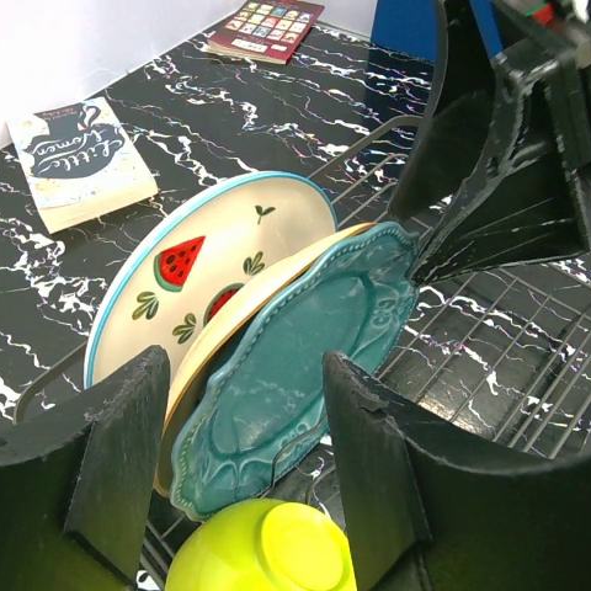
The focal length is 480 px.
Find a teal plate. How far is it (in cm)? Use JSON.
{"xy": [351, 307], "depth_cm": 27.8}
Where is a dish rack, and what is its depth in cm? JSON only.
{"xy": [510, 353], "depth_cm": 40.9}
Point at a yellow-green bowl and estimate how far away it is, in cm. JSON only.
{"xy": [264, 544], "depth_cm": 22.8}
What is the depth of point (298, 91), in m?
0.664
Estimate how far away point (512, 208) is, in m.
0.211
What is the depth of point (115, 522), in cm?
9.2
